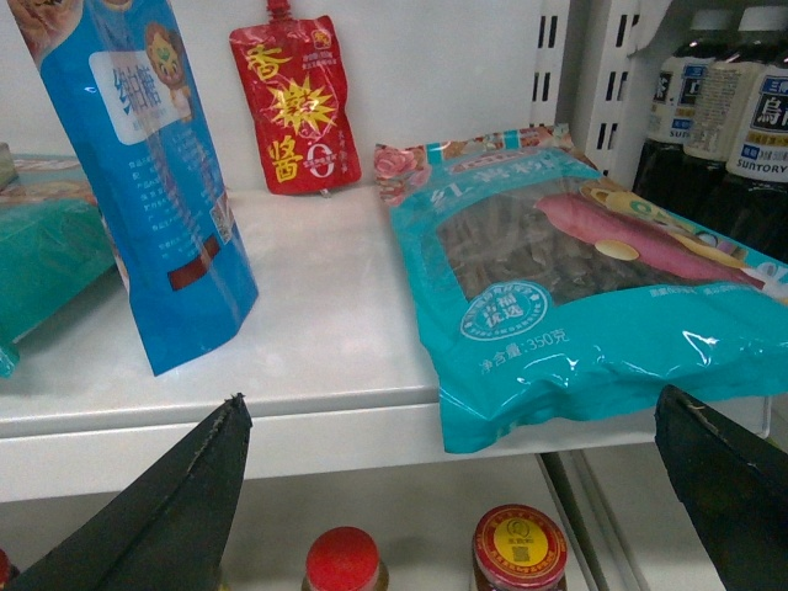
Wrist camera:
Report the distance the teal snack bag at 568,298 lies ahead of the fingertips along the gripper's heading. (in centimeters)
12.1 cm.
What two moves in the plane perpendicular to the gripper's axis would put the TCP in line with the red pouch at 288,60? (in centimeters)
Left by 10.9 cm, up by 3.8 cm.
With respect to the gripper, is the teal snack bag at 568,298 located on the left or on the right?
Right.
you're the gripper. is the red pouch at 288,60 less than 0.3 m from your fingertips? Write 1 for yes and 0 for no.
0
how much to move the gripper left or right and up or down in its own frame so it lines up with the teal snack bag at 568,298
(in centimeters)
Right by 6.7 cm, down by 3.9 cm.
